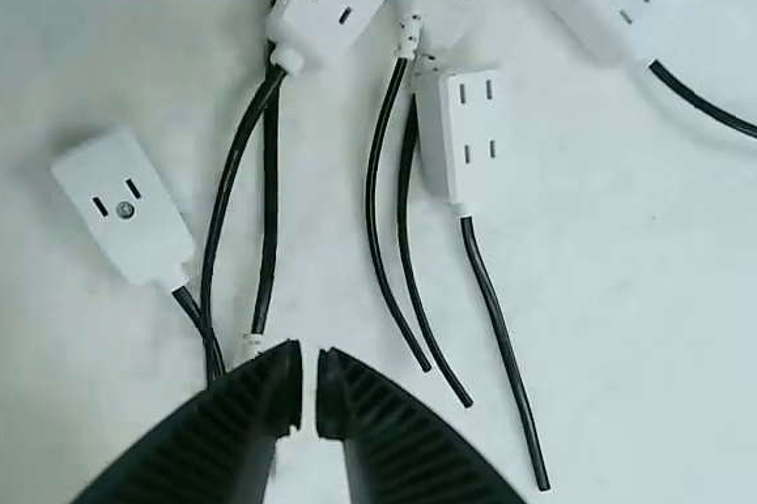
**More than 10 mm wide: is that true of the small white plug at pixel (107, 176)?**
yes

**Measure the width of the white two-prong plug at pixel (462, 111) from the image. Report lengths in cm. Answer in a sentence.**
The true width of the white two-prong plug at pixel (462, 111) is 3.2 cm.

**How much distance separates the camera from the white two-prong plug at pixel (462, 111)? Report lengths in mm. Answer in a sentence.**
Along the camera's viewing axis, the white two-prong plug at pixel (462, 111) is 211 mm out.

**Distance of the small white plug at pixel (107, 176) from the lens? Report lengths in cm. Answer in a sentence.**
From the viewpoint of this photo, the small white plug at pixel (107, 176) is 19.2 cm away.

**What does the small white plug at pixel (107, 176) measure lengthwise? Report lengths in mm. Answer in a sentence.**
Measured along its longest side, the small white plug at pixel (107, 176) is about 56 mm.

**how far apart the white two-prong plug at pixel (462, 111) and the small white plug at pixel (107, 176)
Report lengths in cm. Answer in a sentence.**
Taking depth into account, the white two-prong plug at pixel (462, 111) and the small white plug at pixel (107, 176) are 12.3 cm apart.

